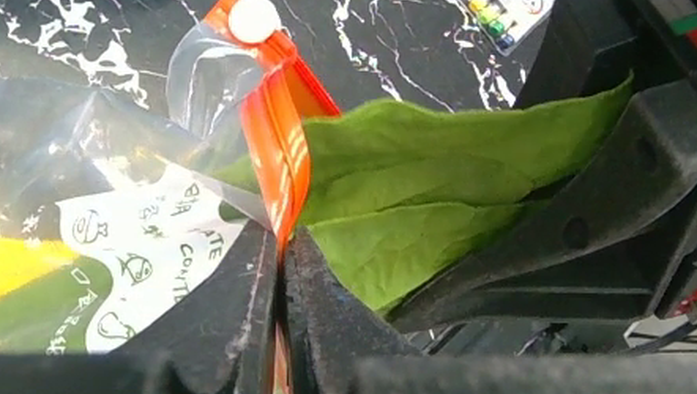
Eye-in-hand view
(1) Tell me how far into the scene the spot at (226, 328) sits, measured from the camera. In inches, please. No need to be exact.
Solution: about 4 in
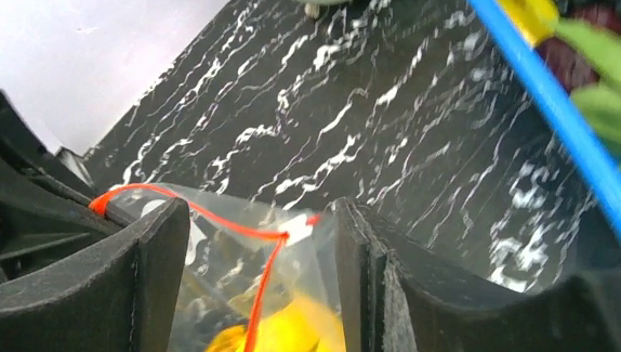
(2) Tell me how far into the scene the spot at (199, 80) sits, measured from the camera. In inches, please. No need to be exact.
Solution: about 28 in
